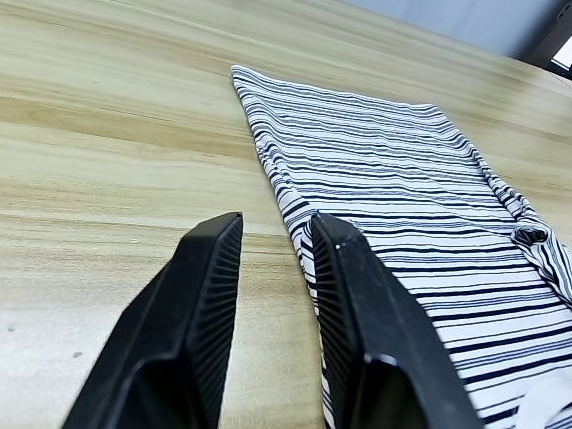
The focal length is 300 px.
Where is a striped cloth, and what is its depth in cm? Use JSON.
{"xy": [390, 168], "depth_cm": 29.8}
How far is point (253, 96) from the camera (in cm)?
30.5
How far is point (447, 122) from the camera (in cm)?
42.3
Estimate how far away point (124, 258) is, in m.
0.162
